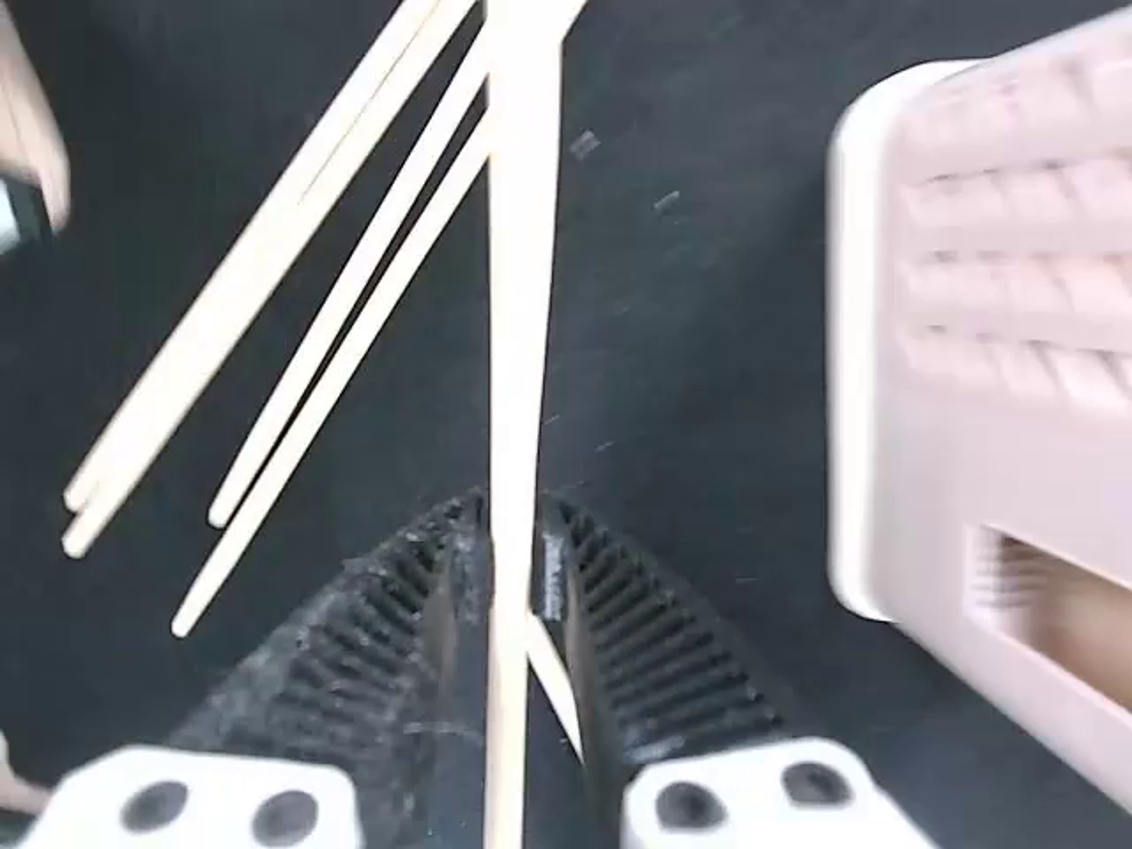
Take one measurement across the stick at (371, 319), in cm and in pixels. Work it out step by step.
Physical size: about 14.3 cm
Edge pixels: (177, 633), (487, 132)
Size in pixels = sqrt((487 - 177)^2 + (633 - 132)^2) = 589 px
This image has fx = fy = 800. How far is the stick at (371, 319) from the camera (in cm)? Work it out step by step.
Distance = focal length * physical size / size in pixels = 800 * 14.3 / 589 = 19.4 cm
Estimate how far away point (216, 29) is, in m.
0.173
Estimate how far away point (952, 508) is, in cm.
18.0
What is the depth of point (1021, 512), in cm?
15.9
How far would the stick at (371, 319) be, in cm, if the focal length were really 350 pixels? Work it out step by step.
Distance = focal length * physical size / size in pixels = 350 * 14.3 / 589 = 8.5 cm
